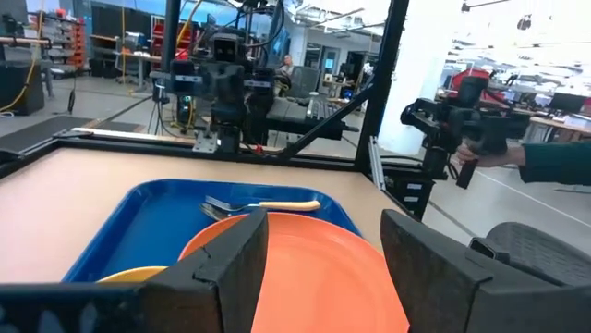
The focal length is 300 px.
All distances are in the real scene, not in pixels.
Prompt: Checking: how far is the spot at pixel (103, 220) from the spot at pixel (413, 294)? A rough figure will do. Write numbers in words.
Response: four hundred ninety-seven millimetres

Prompt: Tell me the distance from the viewpoint to the spot at pixel (357, 101). A rough figure will do. Write numbers in words.
Response: eight hundred forty-two millimetres

Prompt: Say the depth of the spot at pixel (103, 220). A rough figure will do. Write numbers in words.
Response: four hundred fifty-four millimetres

Prompt: depth check: the spot at pixel (241, 254) vs the spot at pixel (237, 215), which is farther
Response: the spot at pixel (237, 215)

Prompt: Determine whether the spot at pixel (126, 209) is positioned at a distance of less than 200 millimetres from the camera. True or false?
Response: false

